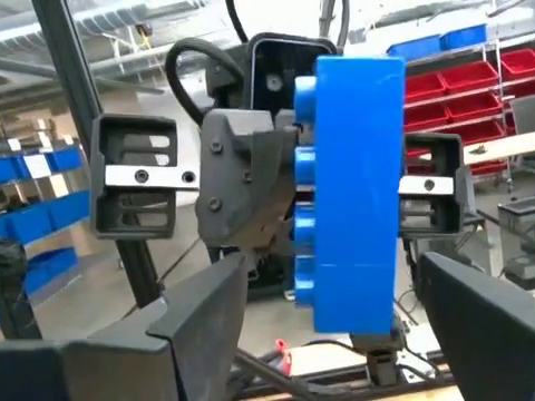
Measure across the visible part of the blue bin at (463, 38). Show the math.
True size ~ 50.0 cm
Opposite edges: (440, 43), (486, 32)
Apparent size = sqrt((486 - 440)**2 + (43 - 32)**2) = 47 px
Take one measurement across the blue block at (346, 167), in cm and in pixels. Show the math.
True size ~ 6.3 cm
Opposite edges: (340, 330), (351, 58)
Apparent size = sqrt((351 - 340)**2 + (330 - 58)**2) = 272 px
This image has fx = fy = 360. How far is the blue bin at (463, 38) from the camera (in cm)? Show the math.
Distance = focal length * true size / apparent size = 360 * 50.0 / 47 = 383.0 cm
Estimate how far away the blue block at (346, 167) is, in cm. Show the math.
Distance = focal length * true size / apparent size = 360 * 6.3 / 272 = 8.3 cm
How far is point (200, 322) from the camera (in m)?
0.068
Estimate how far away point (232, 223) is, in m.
0.149
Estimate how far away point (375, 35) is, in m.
4.739
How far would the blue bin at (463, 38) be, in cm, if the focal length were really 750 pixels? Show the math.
Distance = focal length * true size / apparent size = 750 * 50.0 / 47 = 797.9 cm
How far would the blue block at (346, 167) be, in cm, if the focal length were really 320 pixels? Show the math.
Distance = focal length * true size / apparent size = 320 * 6.3 / 272 = 7.4 cm
